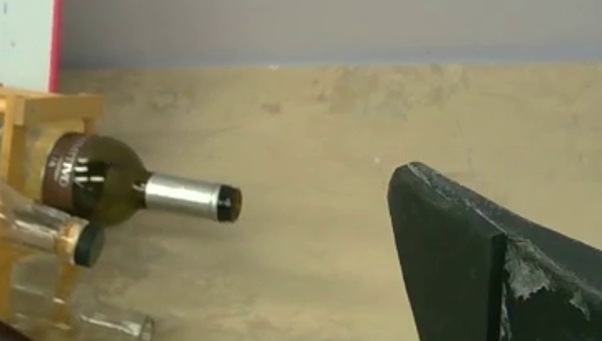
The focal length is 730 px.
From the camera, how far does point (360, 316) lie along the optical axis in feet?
2.127

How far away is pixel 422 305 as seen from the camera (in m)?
0.139

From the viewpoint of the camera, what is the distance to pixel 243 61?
87.0 cm

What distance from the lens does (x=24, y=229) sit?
46.8cm

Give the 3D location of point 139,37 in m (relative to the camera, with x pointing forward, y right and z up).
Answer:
(0.854, -0.196, 0.161)

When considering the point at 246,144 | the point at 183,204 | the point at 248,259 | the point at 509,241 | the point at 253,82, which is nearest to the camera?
the point at 509,241

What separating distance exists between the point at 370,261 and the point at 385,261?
13 millimetres

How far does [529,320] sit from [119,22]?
31.55 inches

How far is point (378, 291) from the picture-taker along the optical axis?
663mm

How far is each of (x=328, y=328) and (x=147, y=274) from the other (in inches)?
6.91

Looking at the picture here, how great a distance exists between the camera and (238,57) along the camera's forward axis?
0.870m

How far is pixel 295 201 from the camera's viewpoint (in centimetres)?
72.9

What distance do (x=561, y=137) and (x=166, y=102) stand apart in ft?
1.369

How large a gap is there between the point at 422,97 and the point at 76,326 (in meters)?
0.435

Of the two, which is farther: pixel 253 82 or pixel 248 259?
pixel 253 82

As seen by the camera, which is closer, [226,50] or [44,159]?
[44,159]

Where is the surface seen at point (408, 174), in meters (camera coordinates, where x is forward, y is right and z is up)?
(0.148, 0.020, 0.000)

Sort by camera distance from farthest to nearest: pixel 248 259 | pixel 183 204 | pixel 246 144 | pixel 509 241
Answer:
1. pixel 246 144
2. pixel 248 259
3. pixel 183 204
4. pixel 509 241

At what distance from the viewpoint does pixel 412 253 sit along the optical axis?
144 millimetres

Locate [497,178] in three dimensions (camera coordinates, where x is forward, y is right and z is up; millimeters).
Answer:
(729, 182, -5)

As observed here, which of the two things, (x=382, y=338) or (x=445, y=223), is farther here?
(x=382, y=338)

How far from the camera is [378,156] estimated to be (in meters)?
0.760

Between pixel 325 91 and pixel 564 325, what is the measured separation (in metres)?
0.743
